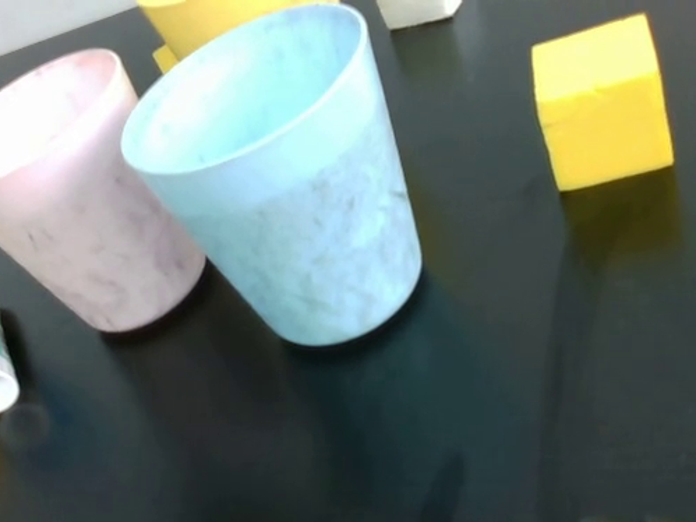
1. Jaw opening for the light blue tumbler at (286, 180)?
Something like 6.4 cm.
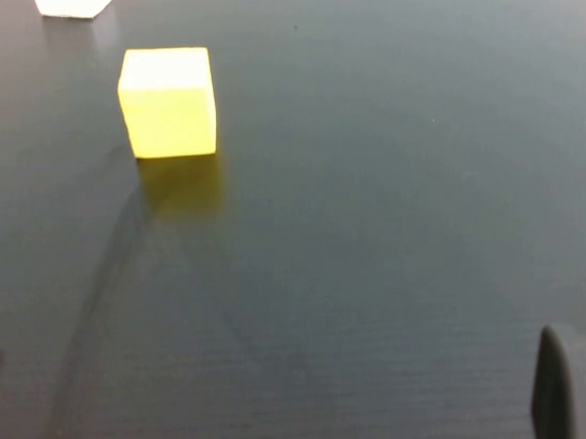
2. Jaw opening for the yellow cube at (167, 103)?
Something like 3.5 cm.
